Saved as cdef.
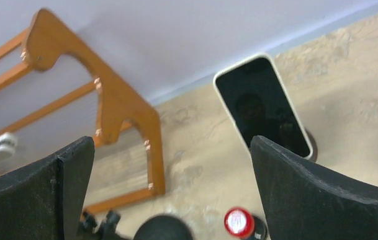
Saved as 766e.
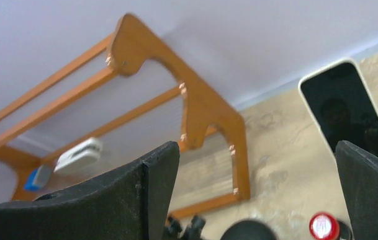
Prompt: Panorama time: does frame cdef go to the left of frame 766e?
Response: no

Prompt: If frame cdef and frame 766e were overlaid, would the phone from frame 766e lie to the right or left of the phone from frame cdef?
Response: right

